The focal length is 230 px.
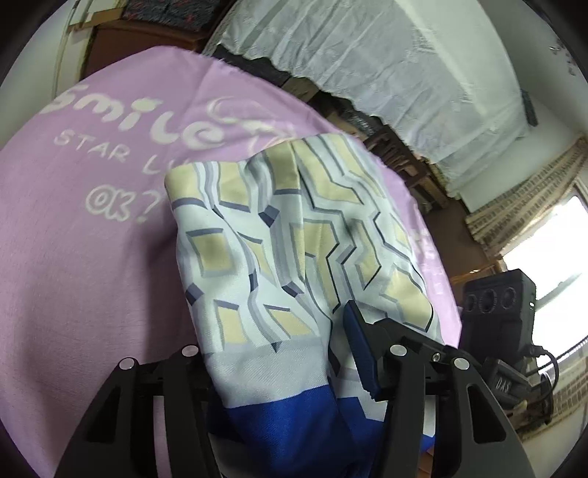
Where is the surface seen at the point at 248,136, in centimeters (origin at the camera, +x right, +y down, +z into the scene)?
(-6.2, -15.0, 26.9)

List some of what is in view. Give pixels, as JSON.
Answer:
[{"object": "lilac sheet", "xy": [91, 257]}, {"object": "solid royal-blue band", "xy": [290, 426]}, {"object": "garment", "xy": [294, 235]}]

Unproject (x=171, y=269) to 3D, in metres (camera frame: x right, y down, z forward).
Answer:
(-0.082, 0.013, 0.133)

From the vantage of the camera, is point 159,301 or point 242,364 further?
point 159,301

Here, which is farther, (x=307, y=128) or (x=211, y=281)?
(x=307, y=128)

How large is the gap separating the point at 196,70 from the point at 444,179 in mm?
1587

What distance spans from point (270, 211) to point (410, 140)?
1.330 metres

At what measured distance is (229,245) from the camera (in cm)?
10.1

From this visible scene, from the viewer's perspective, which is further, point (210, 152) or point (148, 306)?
point (210, 152)

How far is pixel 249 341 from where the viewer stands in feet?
0.277

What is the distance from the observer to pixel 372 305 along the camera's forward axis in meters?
0.125

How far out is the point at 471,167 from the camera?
1178 mm

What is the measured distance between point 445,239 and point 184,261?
1.807m

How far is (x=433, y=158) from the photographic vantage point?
1.163 metres

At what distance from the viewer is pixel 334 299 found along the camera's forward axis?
0.419ft

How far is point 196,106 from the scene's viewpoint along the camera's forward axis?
237mm

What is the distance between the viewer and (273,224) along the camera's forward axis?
0.131 metres

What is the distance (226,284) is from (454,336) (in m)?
0.552
